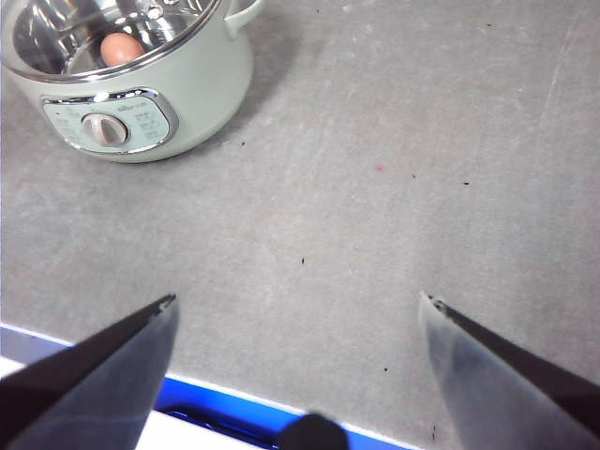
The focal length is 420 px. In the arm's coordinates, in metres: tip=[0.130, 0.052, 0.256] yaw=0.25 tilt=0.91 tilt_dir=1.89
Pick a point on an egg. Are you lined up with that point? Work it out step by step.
Egg: pixel (122, 46)
Going straight down, the gripper lands at: (329, 409)
Offset right in the image ≈ -0.211 m
Offset up in the image ≈ 0.345 m
Image right, in the arm's axes = (cos(yaw), sin(yaw)) = (cos(0.25), sin(0.25)) = (0.969, 0.247)
Image up, in the arm's axes = (-sin(yaw), cos(yaw)) = (-0.247, 0.969)
Move = offset right * image right + offset up * image up = -0.211 * (0.969, 0.247) + 0.345 * (-0.247, 0.969) = (-0.290, 0.282) m
New position = tip + move = (0.130, 0.052) + (-0.290, 0.282) = (-0.160, 0.334) m
Length of the move = sqrt((-0.290)^2 + 0.282^2) = 0.405 m
Lined up (within 0.02 m)? 0.405 >= 0.02, so no
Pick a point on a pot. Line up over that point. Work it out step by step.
Pot: pixel (127, 84)
Going straight down, the gripper lands at: (329, 409)
Offset right in the image ≈ -0.166 m
Offset up in the image ≈ 0.243 m
Image right, in the arm's axes = (cos(yaw), sin(yaw)) = (cos(0.25), sin(0.25)) = (0.969, 0.247)
Image up, in the arm's axes = (-sin(yaw), cos(yaw)) = (-0.247, 0.969)
Move = offset right * image right + offset up * image up = -0.166 * (0.969, 0.247) + 0.243 * (-0.247, 0.969) = (-0.221, 0.194) m
New position = tip + move = (0.130, 0.052) + (-0.221, 0.194) = (-0.091, 0.246) m
Length of the move = sqrt((-0.221)^2 + 0.194^2) = 0.294 m
Lined up already (within 0.02 m)? 0.294 >= 0.02, so no
